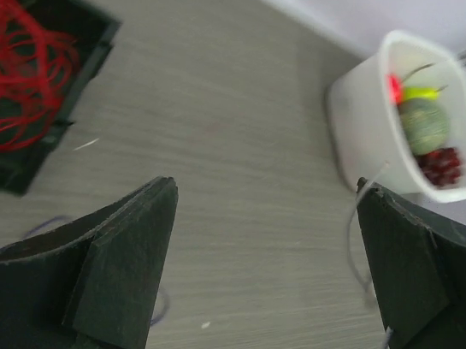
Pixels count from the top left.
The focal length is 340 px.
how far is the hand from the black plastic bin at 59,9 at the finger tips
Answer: roughly 301 millimeters
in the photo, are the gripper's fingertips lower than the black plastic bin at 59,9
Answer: yes
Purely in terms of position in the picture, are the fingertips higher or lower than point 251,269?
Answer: higher
